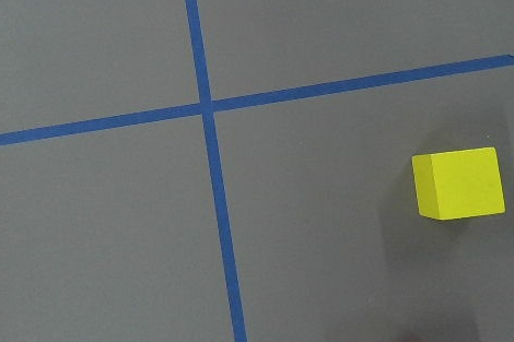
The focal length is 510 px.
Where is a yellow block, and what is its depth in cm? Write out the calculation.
Pixel: (457, 183)
Edge pixels: (415, 189), (500, 179)
Span in the image = √((500 - 415)² + (189 - 179)²) = 86 px
Real span ≈ 6.5 cm
Distance = focal length · real span / span in the image = 510 · 6.5 / 86 = 38.5 cm
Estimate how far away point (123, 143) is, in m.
0.432
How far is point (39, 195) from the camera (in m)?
0.429
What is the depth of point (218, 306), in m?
0.418
